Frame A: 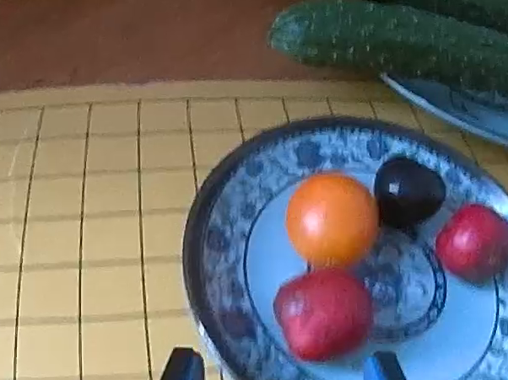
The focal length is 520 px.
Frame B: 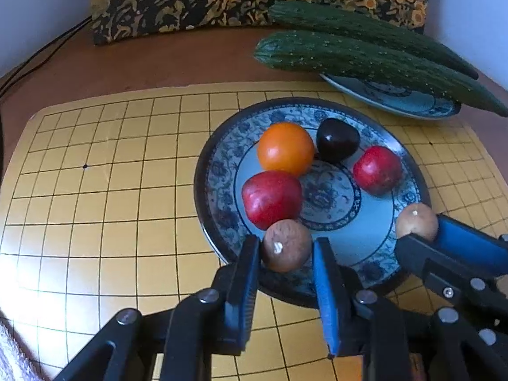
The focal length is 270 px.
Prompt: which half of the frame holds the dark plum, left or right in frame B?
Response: right

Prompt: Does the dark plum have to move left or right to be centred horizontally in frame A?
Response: left

